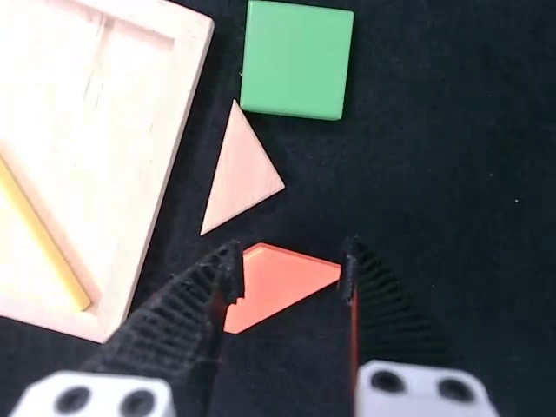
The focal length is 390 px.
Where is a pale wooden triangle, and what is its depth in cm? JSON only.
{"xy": [239, 170], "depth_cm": 14.0}
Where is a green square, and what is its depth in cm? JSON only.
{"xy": [298, 60], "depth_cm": 13.5}
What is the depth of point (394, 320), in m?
0.094
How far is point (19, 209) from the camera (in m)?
0.139
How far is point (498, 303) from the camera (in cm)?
16.4
